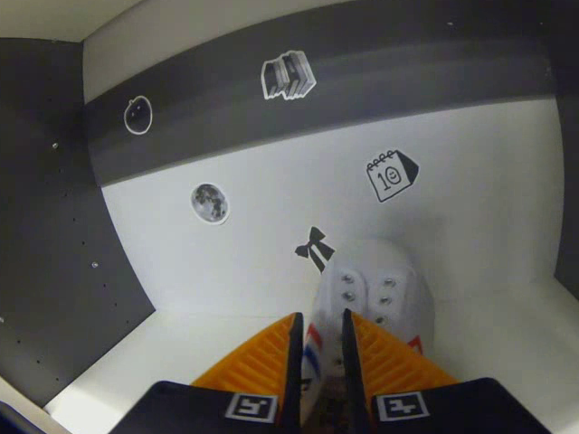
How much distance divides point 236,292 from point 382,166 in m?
0.205

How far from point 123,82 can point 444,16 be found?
324 millimetres

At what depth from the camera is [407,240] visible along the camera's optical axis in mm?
227

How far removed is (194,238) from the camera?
28.4cm

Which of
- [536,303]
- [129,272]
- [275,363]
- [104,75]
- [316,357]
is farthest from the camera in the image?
[129,272]

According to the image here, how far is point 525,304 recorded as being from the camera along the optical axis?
18.7 cm

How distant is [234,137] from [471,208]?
211 mm

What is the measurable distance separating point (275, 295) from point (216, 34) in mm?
289

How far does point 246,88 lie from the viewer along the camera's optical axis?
0.711 ft

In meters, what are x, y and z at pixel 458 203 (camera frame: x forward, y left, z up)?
(0.205, -0.136, 0.010)

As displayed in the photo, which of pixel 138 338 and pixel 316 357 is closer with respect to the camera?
pixel 316 357

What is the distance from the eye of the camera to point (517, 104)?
16.0cm

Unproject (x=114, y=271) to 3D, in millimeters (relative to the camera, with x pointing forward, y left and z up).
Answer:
(308, 221, -81)

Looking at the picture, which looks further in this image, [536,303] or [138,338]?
[138,338]

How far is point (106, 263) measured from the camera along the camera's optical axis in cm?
29.7

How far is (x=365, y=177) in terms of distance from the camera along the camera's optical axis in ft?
0.715

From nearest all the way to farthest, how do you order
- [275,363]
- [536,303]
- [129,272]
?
[275,363], [536,303], [129,272]

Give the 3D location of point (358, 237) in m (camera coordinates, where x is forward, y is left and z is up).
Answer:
(0.237, -0.058, -0.020)

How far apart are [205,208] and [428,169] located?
0.201m

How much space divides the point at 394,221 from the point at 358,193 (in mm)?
40

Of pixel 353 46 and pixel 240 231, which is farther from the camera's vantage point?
pixel 240 231

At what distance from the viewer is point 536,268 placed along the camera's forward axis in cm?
20.0

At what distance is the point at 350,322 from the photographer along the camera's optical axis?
137mm
